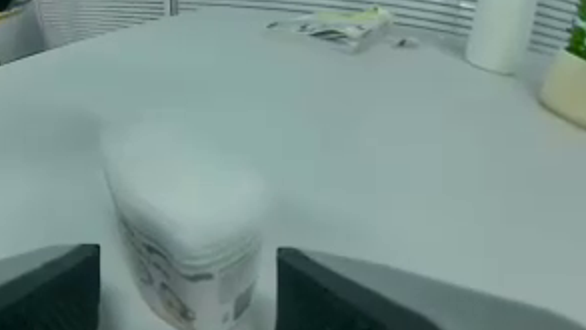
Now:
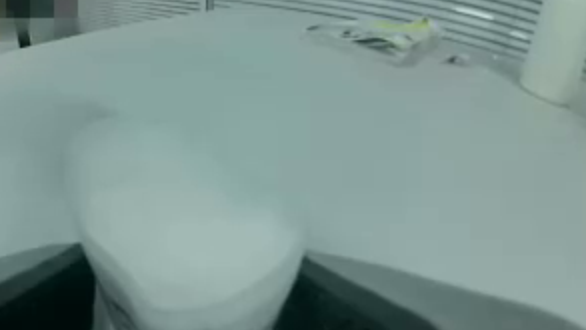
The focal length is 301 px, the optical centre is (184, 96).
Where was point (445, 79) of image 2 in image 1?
[396, 61]
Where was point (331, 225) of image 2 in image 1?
[298, 198]
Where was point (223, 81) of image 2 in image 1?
[193, 82]
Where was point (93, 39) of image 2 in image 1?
[66, 51]
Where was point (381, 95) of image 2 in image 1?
[337, 82]
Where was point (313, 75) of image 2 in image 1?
[274, 69]
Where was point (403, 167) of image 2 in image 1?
[358, 144]
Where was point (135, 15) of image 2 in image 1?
[99, 20]
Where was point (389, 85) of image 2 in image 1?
[344, 72]
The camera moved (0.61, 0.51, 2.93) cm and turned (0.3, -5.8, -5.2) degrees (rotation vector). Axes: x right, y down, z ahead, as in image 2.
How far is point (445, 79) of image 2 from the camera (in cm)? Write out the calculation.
Match in image 1: (396, 61)
Lens distortion: too large to triangulate
Depth ≈ 35.2 cm
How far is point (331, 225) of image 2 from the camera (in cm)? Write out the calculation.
Match in image 1: (298, 198)
Lens distortion: too large to triangulate
Depth ≈ 15.7 cm
